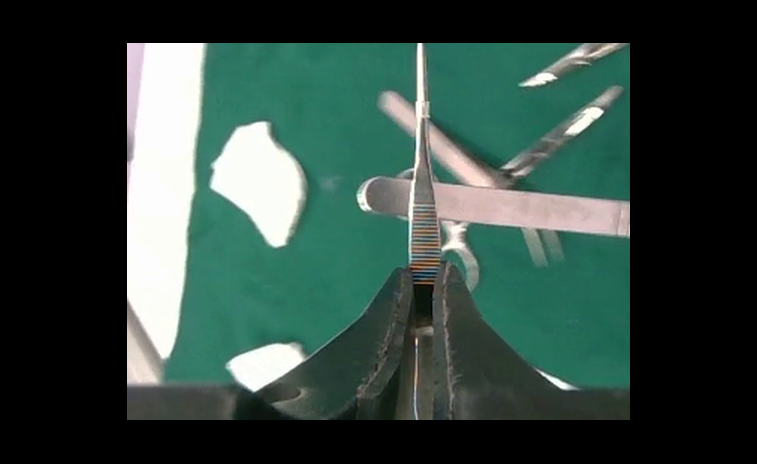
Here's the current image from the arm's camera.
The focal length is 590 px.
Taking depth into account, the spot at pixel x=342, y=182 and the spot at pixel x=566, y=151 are 0.139 m apart.
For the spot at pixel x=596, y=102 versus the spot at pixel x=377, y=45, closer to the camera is the spot at pixel x=596, y=102.
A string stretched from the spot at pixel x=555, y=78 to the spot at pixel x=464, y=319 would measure 0.135 m.
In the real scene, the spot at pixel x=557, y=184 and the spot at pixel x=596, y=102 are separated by 0.034 m, point to point.
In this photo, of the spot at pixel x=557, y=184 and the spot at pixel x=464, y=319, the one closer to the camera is the spot at pixel x=464, y=319.
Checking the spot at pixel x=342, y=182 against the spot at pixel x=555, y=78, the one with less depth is the spot at pixel x=555, y=78.
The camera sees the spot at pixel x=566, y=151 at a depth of 0.209 m.
